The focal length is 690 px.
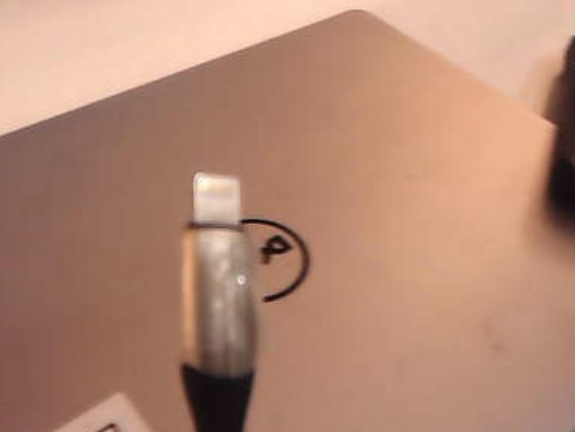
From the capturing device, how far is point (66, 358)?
0.212 m

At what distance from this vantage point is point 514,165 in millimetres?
294

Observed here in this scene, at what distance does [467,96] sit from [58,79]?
0.658ft

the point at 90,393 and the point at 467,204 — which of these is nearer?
the point at 90,393

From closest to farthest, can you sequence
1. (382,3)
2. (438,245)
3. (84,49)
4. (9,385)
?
1. (9,385)
2. (438,245)
3. (84,49)
4. (382,3)

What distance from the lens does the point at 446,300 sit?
23.9 centimetres

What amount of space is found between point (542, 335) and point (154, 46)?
0.826ft

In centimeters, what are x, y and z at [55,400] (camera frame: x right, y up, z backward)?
(-6.7, -5.4, -20.2)

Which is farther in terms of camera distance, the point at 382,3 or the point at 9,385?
the point at 382,3

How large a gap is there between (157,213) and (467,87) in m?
0.166

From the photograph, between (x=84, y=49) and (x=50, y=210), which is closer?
(x=50, y=210)

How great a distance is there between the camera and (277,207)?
266 millimetres

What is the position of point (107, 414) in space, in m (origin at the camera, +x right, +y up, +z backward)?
(-0.052, -0.058, -0.200)

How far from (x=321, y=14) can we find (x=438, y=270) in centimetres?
22.1

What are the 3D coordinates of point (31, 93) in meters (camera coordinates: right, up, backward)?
(-0.124, 0.059, -0.340)

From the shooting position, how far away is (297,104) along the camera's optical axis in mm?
314

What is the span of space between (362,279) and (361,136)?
3.21 inches

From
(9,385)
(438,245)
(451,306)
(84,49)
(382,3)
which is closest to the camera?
(9,385)

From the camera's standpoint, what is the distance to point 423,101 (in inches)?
12.72

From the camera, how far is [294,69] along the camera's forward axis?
0.334 metres

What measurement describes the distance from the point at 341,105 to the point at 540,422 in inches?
6.48

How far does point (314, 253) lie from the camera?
0.821 ft

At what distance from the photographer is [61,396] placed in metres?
0.203
